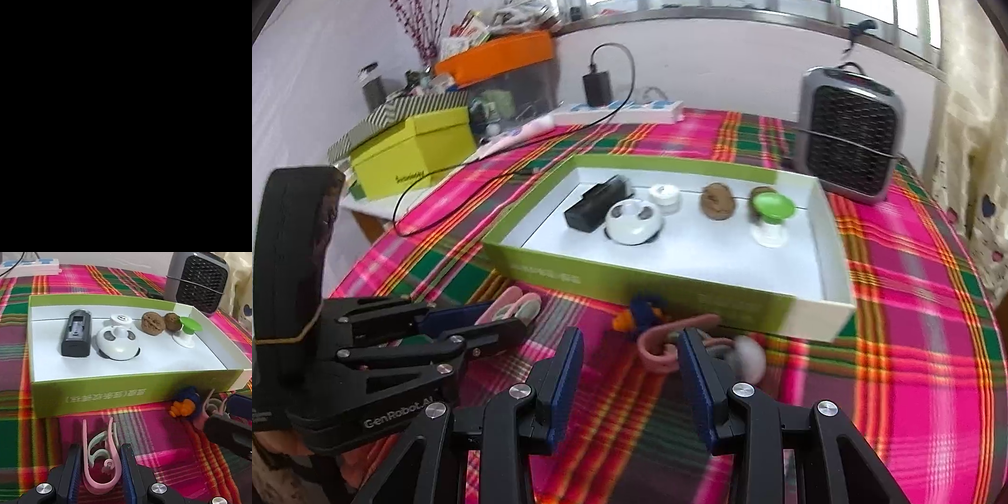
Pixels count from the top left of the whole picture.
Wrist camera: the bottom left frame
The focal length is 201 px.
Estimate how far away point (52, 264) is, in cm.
34.8
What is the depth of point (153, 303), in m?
0.248
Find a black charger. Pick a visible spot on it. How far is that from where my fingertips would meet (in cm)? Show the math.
Where the fingertips would meet: at (98, 451), depth ≈ 13.1 cm
Black charger: at (76, 337), depth ≈ 17.7 cm
Forward = object depth - fingertip depth = 17.7 - 13.1 = 4.6 cm
Right of the fingertips ≈ -2.0 cm
Down from the fingertips ≈ -9.1 cm
Distance = sqrt(forward^2 + right^2 + down^2) = sqrt(4.6^2 + (-2.0)^2 + (-9.1)^2) = 10.4 cm
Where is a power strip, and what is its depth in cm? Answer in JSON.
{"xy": [14, 266], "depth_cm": 32.7}
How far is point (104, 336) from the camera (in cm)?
19.0
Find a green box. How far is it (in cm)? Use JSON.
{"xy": [132, 386], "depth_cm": 13.9}
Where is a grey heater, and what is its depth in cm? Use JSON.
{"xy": [197, 274], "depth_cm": 26.5}
